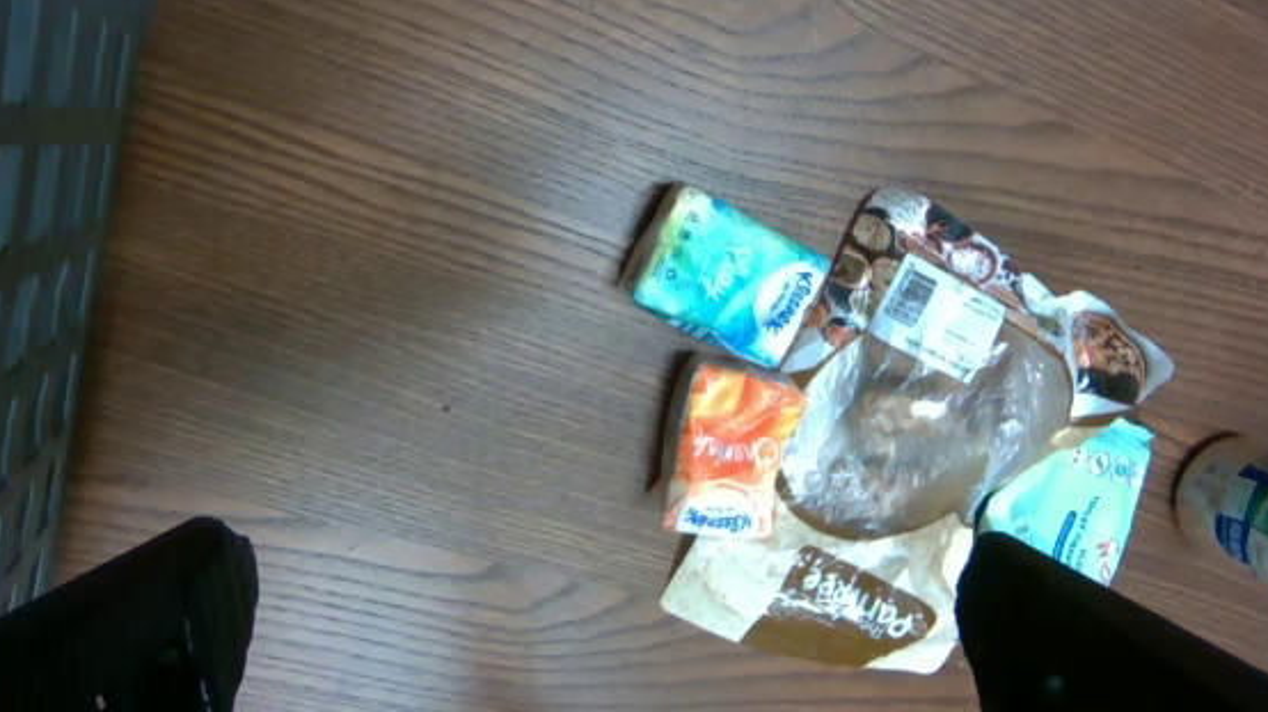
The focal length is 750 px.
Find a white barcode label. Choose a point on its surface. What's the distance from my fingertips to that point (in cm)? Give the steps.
Where the fingertips would meet: at (593, 565), depth ≈ 9.5 cm
White barcode label: at (941, 319), depth ≈ 32.4 cm
Ahead = object depth - fingertip depth = 32.4 - 9.5 = 22.9 cm
Right of the fingertips ≈ 15.0 cm
Down from the fingertips ≈ -2.6 cm
Total distance = √(ahead² + right² + down²) = √(22.9² + 15.0² + (-2.6)²) = 27.5 cm
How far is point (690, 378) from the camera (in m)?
0.321
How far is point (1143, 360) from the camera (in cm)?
32.3
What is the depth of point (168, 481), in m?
0.311
